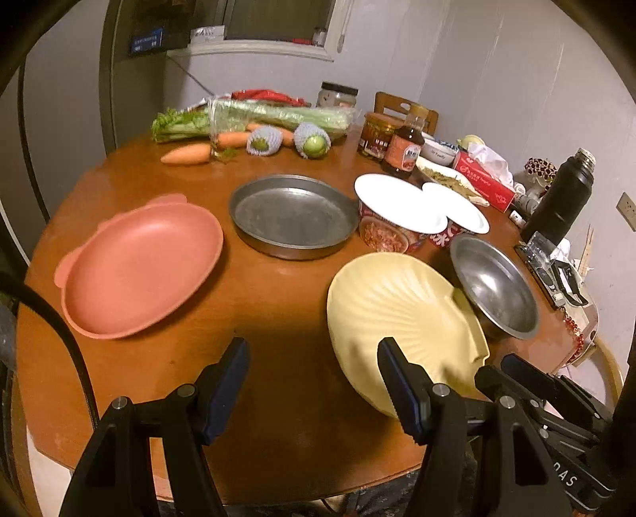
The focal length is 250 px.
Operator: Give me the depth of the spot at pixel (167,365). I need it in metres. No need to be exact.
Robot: 0.14 metres
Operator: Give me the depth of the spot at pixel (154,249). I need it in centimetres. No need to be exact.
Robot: 19 centimetres
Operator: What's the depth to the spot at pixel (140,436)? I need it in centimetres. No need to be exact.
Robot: 5 centimetres
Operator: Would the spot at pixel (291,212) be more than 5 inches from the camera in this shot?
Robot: yes
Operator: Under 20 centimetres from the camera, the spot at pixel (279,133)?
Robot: no
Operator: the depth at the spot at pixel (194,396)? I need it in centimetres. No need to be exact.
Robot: 7 centimetres
